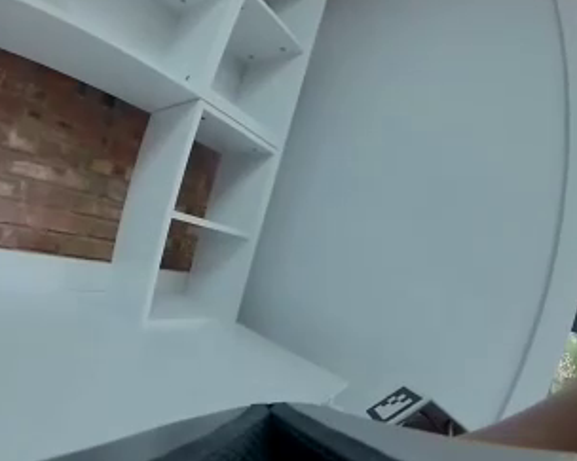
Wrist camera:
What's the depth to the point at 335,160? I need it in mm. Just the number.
1116
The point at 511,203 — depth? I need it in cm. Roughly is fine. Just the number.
76
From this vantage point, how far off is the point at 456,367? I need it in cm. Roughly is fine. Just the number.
74
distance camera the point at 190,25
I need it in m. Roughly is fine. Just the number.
0.69
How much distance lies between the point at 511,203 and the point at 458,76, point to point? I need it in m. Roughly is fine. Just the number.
0.49
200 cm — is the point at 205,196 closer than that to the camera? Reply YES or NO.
YES
